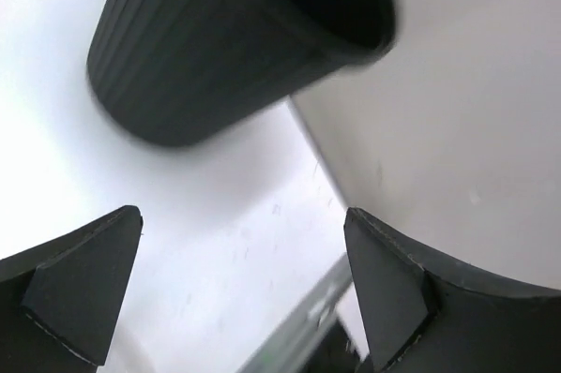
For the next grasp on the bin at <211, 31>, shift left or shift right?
left
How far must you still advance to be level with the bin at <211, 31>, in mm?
157 mm
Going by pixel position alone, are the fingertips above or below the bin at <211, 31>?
below
